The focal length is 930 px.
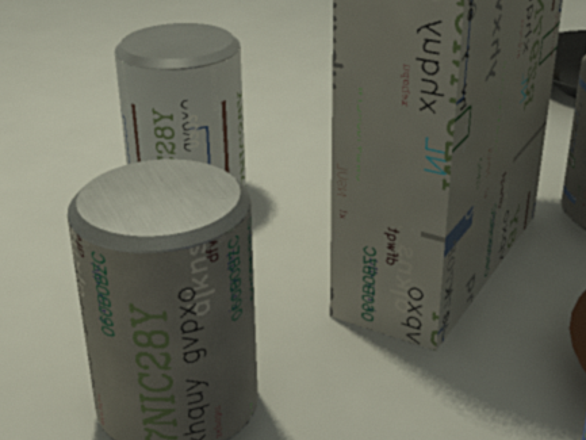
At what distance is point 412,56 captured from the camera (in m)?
0.40

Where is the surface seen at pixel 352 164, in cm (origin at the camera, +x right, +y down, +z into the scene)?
(2.8, -2.6, 43.6)

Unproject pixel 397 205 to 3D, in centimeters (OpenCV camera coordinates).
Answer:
(4.9, -0.7, 43.3)

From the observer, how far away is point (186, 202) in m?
0.37

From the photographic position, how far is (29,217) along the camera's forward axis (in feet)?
1.92

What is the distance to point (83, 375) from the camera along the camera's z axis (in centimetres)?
44.6

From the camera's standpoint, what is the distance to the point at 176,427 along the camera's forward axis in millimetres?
385

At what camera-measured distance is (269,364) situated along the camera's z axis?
452mm

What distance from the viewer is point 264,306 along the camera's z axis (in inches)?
19.51

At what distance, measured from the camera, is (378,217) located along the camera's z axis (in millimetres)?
442

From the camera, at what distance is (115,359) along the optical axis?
373 mm

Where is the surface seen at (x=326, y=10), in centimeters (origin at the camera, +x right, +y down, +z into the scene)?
(3.5, -21.8, 96.2)
